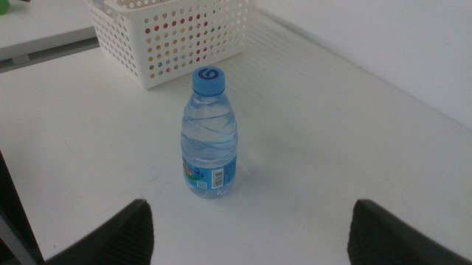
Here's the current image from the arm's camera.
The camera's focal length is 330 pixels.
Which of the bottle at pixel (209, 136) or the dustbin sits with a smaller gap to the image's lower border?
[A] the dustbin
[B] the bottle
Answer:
[B] the bottle
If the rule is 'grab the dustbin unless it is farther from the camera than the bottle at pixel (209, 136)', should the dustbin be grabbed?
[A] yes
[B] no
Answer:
[B] no
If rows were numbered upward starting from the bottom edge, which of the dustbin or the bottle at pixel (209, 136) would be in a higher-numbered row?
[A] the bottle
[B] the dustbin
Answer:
[B] the dustbin
